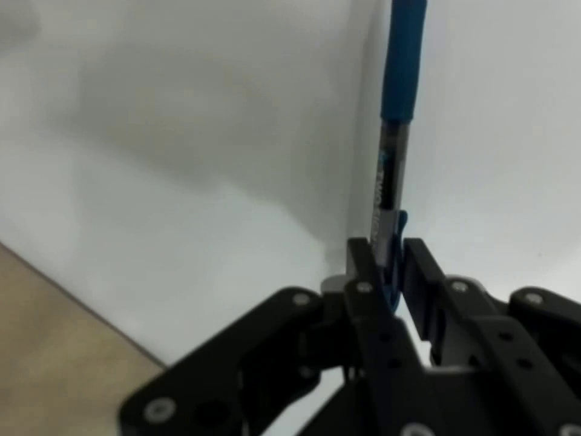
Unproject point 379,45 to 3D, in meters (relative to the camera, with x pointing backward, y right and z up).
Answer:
(-0.164, 0.033, 0.064)

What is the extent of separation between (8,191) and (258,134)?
0.10 metres

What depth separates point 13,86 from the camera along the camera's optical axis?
6.45 inches

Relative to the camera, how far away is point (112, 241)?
0.611 ft

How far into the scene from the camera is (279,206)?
7.26 inches

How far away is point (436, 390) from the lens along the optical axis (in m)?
0.09

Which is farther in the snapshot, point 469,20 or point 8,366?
point 8,366

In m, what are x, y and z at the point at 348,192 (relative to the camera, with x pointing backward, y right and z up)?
(-0.184, 0.024, 0.010)

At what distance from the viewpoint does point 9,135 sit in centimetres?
17.0

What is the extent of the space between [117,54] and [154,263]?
0.273 feet

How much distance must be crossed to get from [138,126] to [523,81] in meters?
0.15

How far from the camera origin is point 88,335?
0.652 ft

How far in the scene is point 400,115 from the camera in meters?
0.15

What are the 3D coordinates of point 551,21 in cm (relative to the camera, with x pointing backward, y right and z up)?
(-16.4, 9.8, 7.4)

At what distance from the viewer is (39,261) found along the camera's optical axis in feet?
0.62

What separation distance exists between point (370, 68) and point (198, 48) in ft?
0.21

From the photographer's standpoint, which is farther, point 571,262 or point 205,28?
point 571,262

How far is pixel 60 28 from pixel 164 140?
5.1cm

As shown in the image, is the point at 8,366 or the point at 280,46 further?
the point at 8,366

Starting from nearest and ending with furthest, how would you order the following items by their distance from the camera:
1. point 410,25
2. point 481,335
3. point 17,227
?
point 481,335
point 410,25
point 17,227

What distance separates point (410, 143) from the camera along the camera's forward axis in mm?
178

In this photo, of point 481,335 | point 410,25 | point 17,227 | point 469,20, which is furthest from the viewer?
point 17,227

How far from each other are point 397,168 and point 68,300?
14.7 cm
